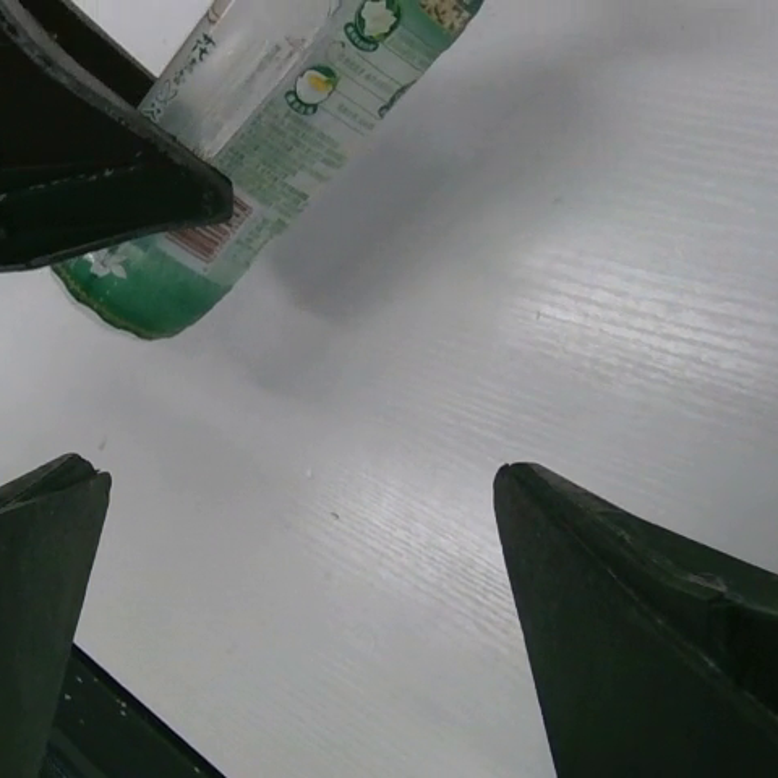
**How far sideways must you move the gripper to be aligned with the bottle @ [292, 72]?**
It comes to 0.3 cm left.

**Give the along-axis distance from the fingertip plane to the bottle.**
11.7 cm forward.

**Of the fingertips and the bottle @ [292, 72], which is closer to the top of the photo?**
The bottle @ [292, 72] is closer to the top edge than the fingertips.

